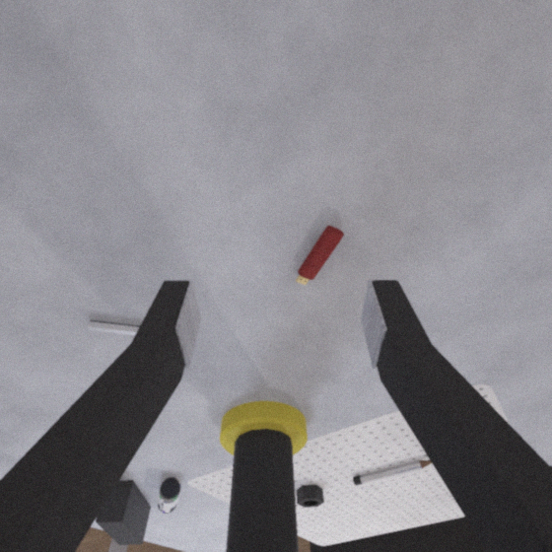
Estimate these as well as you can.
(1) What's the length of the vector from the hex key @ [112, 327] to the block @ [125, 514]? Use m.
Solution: 0.305 m.
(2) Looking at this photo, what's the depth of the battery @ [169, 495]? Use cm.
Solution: 42.9 cm.
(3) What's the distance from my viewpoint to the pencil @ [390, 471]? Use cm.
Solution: 43.2 cm.
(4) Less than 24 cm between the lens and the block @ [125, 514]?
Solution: No.
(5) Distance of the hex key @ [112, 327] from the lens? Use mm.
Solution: 262 mm.
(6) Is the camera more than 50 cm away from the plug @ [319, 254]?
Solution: No.
